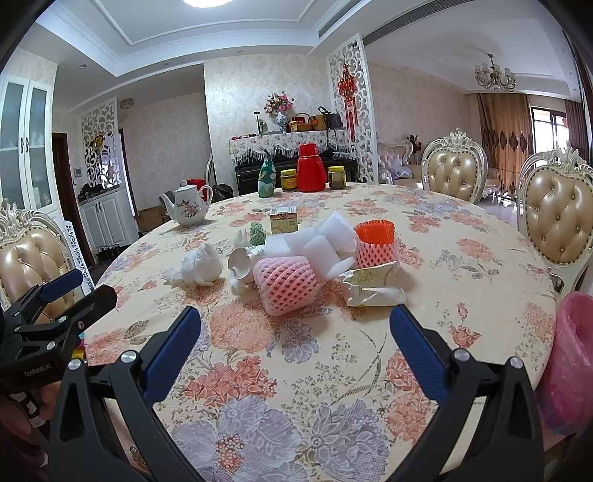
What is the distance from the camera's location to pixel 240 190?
102.46 inches

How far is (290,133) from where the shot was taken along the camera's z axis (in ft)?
8.707

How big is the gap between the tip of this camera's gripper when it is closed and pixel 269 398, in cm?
13.0

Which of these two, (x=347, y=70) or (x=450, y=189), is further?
(x=347, y=70)

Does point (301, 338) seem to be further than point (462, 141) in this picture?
No

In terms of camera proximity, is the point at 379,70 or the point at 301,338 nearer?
the point at 301,338

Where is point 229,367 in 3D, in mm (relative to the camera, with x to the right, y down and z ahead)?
(-76, 141, 223)

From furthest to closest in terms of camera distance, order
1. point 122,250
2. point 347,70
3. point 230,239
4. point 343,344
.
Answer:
point 122,250 > point 347,70 > point 230,239 > point 343,344

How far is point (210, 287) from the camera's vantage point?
1.280ft

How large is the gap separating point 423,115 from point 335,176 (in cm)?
387.0

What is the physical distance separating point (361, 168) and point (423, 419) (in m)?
2.993

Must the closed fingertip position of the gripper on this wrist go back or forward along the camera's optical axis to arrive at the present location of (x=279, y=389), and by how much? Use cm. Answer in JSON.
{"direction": "forward", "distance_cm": 6.6}

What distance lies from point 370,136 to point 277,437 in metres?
2.851

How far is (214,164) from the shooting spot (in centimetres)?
278.5

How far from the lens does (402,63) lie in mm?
2748

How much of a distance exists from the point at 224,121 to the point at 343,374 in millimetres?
3168

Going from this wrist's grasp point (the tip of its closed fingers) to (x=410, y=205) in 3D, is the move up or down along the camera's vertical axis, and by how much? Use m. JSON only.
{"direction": "up", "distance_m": 0.172}

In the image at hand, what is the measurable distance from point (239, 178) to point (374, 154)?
64.04 inches

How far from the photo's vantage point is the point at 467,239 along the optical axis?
450 mm

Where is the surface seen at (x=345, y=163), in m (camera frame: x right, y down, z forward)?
(0.655, -1.057, 2.847)

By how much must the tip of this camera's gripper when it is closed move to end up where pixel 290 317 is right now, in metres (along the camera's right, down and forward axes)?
(-0.010, 0.064, 0.170)

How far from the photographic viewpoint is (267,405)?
0.177 metres

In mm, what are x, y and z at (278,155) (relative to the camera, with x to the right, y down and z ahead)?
(-227, -1090, 2694)

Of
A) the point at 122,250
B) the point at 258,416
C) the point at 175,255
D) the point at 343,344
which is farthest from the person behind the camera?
the point at 122,250

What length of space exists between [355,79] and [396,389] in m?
3.101

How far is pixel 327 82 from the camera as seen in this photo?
2.800 m

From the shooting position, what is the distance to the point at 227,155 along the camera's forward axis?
2.776 m
